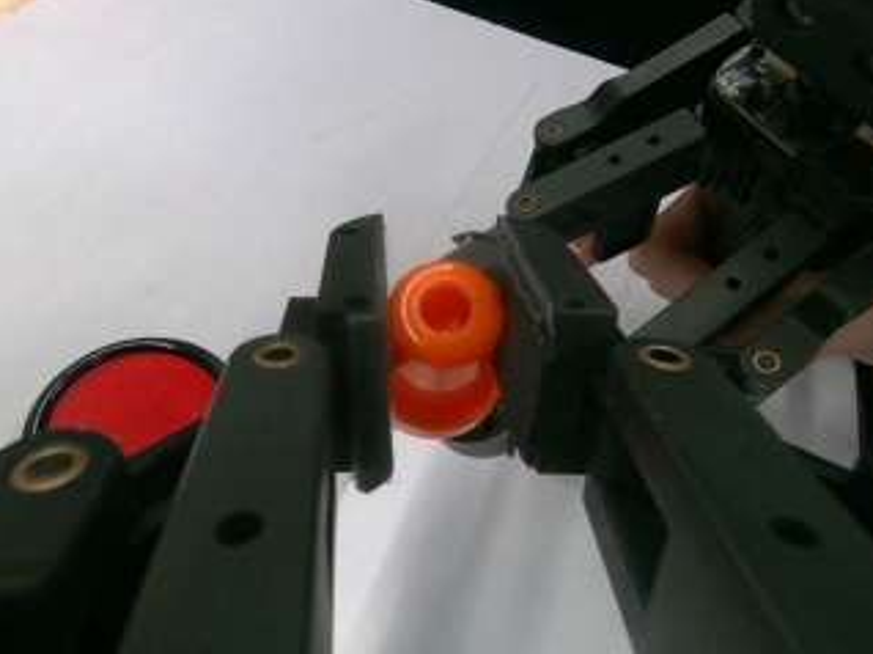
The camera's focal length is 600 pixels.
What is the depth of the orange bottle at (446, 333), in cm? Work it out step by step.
Real size: about 3.2 cm
Edge pixels: (446, 262), (446, 435)
Apparent size = 435 - 262 = 173 px
Depth = focal length * real size / apparent size = 600 * 3.2 / 173 = 11.1 cm
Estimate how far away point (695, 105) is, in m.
0.15
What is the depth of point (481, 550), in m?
0.19
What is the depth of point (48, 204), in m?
0.26
